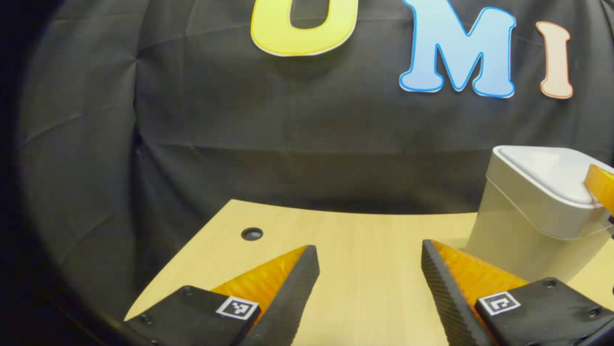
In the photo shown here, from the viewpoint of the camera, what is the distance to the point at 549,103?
0.39 metres

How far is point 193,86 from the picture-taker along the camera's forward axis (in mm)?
625

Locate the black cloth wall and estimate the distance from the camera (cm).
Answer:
(301, 122), 59.9 cm

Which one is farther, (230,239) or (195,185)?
(195,185)

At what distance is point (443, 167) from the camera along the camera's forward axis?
1.821 feet

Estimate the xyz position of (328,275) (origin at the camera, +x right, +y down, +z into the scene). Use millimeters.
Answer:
(29, 224, 410)

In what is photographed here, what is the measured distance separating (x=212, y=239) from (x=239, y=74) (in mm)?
490

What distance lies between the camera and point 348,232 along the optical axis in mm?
539

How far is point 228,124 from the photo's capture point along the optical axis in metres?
0.64

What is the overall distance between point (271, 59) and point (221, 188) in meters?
0.46

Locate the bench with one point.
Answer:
(360,254)

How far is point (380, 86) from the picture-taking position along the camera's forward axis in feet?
1.72

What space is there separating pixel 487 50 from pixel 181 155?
1.00m

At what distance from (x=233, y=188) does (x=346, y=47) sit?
0.56m

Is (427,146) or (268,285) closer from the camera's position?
(268,285)

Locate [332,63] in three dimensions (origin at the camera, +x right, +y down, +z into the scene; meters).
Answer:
(0.054, -0.312, 0.530)

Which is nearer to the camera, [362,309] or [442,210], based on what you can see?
[362,309]

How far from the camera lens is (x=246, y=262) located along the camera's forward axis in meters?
0.45

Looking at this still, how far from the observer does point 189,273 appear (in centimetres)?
39.9
